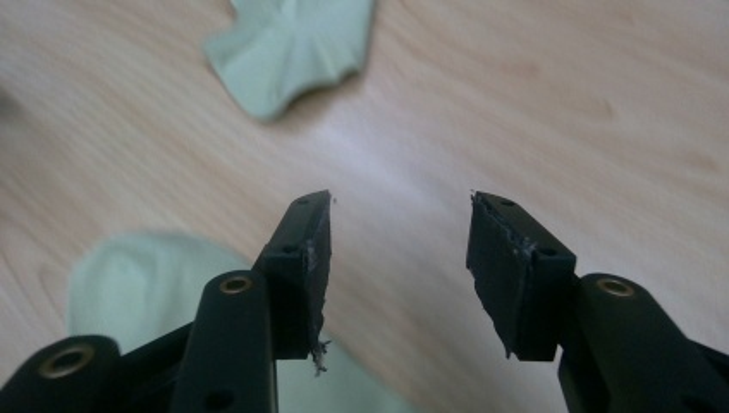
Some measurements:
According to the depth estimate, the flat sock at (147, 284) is 15.2 centimeters from the camera.
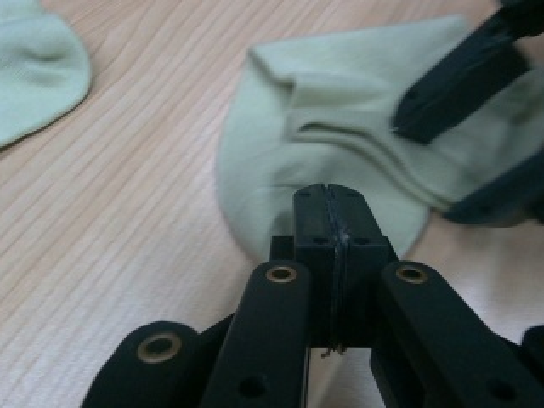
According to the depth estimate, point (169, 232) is 12.1 centimeters from the camera.
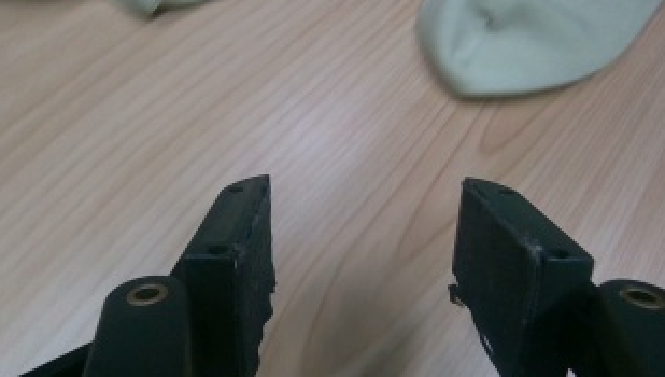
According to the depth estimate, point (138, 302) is 6.7 centimeters from the camera.
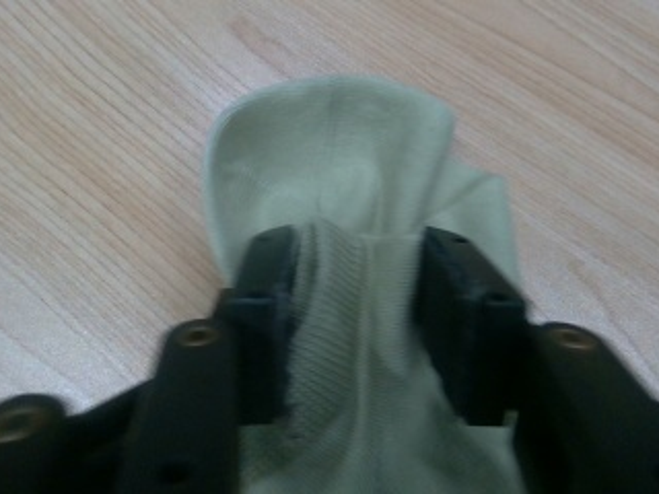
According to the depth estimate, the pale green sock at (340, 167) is 10.3 centimeters from the camera.
